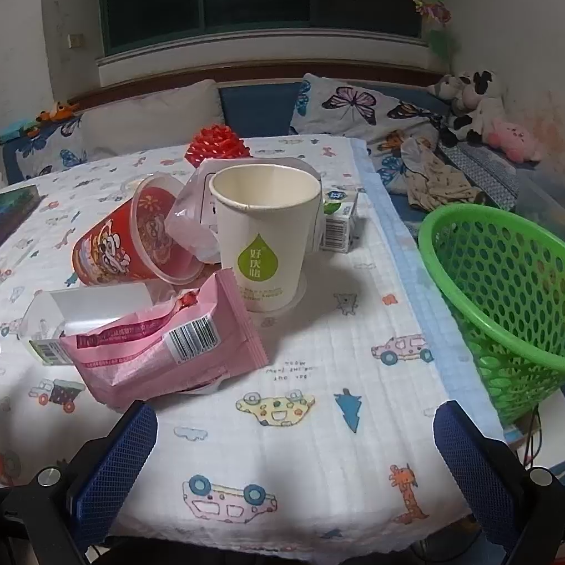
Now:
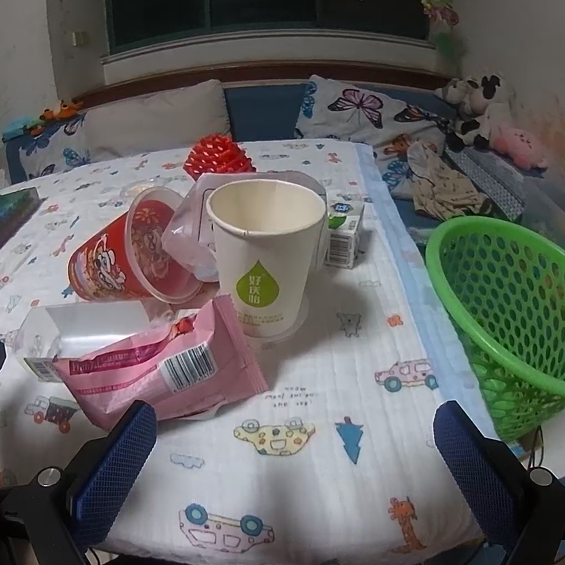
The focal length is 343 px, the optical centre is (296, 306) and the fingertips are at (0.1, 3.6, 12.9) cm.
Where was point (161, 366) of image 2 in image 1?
[166, 337]
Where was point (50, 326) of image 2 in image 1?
[54, 311]
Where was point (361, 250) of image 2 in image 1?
[355, 235]
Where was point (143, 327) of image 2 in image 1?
[147, 307]
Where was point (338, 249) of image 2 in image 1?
[334, 234]
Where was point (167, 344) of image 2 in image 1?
[172, 317]
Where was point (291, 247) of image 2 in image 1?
[290, 221]
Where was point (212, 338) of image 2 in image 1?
[215, 310]
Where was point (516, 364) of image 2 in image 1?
[510, 339]
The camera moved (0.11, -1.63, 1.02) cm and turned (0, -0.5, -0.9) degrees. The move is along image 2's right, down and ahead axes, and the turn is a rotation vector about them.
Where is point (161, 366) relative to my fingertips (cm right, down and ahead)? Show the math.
Match in image 1: (166, 337)
Lens distortion: too large to triangulate
Depth by eye: about 17.8 cm
Right of the camera: about -7.5 cm
Down from the camera: about 3.3 cm
Offset = (right, down, depth) - fingertips = (-7.5, 3.3, 17.8) - (0.1, 3.6, 12.9) = (-7.6, -0.3, 4.9) cm
Would the fingertips close on that exact spot? no
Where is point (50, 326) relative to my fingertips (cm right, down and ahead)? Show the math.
Match in image 1: (54, 311)
Lens distortion: too large to triangulate
Depth by eye: about 24.6 cm
Right of the camera: about -21.8 cm
Down from the camera: about 1.7 cm
Offset = (right, down, depth) - fingertips = (-21.8, 1.7, 24.6) - (0.1, 3.6, 12.9) = (-21.9, -1.9, 11.7) cm
Would the fingertips close on that exact spot? no
